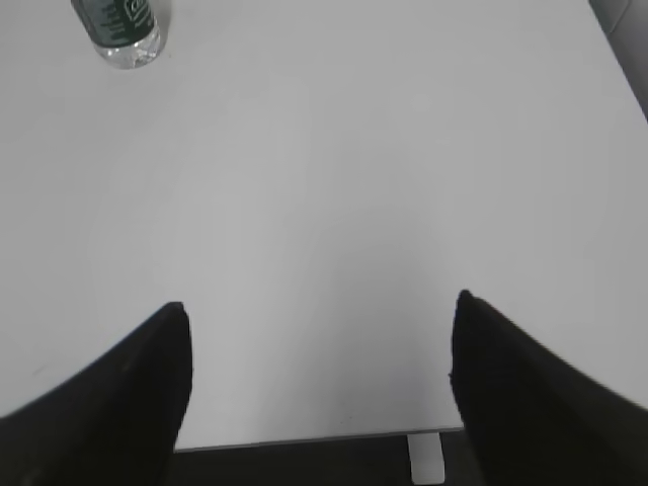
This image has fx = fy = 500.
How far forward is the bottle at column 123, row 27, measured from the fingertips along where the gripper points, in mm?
361 mm

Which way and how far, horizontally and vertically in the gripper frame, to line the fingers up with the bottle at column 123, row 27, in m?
0.161 m left; 0.049 m up

